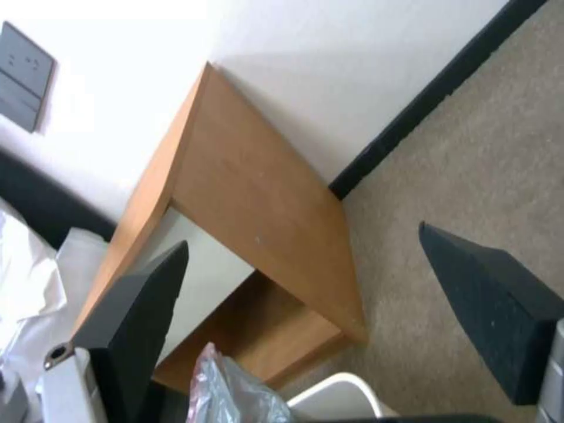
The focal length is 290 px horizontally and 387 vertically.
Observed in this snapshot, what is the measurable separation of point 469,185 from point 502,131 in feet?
0.309

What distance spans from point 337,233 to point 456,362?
1.030ft

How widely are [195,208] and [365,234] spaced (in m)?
0.441

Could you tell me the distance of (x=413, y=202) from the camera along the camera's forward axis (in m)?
0.623

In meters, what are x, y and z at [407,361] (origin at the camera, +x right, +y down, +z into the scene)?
(0.220, 0.202, 0.502)

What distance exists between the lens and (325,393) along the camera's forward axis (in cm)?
28.7

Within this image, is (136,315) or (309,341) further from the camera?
(309,341)

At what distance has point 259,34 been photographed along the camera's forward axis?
578mm

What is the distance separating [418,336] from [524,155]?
0.969ft

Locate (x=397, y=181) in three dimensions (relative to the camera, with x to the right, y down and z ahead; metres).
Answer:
(0.270, -0.049, 0.675)

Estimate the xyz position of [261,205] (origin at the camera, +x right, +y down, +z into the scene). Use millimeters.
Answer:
(-38, -5, 503)

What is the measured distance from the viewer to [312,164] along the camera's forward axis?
2.453 ft

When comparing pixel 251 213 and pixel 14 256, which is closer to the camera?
pixel 251 213

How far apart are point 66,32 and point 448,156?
2.632ft

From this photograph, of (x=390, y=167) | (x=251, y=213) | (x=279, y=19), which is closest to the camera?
(x=251, y=213)

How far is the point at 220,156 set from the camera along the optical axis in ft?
1.561

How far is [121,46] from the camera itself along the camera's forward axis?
58.3cm

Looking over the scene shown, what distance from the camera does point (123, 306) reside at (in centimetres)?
8.4

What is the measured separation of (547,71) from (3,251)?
113.6cm

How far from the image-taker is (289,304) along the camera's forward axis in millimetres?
679

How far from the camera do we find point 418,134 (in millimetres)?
675

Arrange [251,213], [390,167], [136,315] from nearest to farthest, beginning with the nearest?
[136,315]
[251,213]
[390,167]

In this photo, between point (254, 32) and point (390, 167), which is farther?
point (390, 167)
